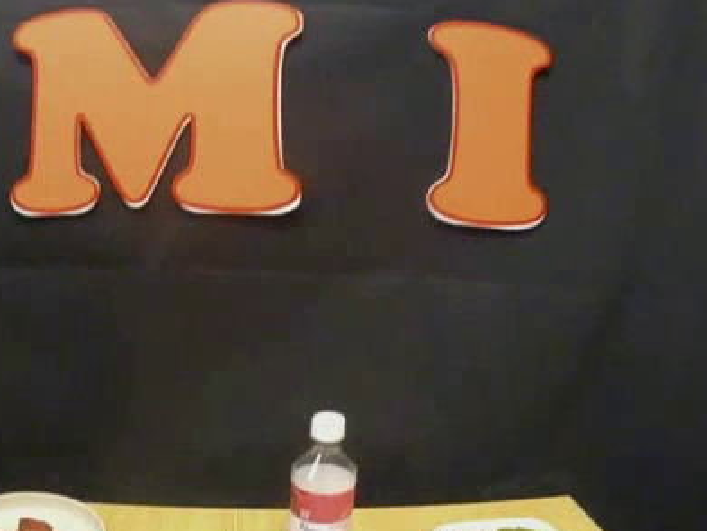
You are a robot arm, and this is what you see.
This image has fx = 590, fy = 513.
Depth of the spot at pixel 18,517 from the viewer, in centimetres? 52.2 centimetres
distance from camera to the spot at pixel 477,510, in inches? 26.1 inches
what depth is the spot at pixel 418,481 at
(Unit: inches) 28.9 inches
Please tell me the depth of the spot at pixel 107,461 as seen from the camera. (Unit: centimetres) 68.1 centimetres
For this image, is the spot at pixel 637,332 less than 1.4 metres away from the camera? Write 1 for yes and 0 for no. 1
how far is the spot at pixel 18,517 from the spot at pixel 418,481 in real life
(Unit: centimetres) 51.2 centimetres
